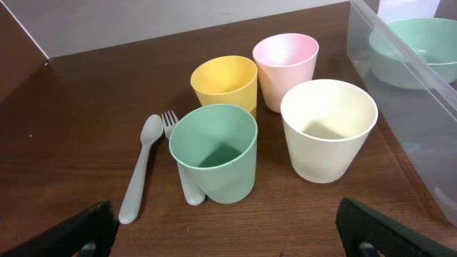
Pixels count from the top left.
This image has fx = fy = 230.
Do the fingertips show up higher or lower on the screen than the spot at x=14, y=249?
Higher.

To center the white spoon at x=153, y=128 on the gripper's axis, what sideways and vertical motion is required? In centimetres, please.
Left 10.9 centimetres, down 7.4 centimetres.

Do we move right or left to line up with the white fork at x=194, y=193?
Left.

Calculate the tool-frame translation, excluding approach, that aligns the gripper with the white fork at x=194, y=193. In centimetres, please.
Left 3.7 centimetres, down 10.2 centimetres.

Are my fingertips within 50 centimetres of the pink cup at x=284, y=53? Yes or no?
Yes.

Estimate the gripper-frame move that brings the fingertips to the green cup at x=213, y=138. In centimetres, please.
Left 1.7 centimetres, down 4.8 centimetres, forward 15.0 centimetres.

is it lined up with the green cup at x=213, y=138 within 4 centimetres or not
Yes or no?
No.

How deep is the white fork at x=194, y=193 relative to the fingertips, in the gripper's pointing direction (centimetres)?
About 12.5 centimetres.

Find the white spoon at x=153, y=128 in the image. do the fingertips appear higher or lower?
Lower.

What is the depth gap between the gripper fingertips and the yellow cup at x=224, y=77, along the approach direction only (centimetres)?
About 22.7 centimetres.

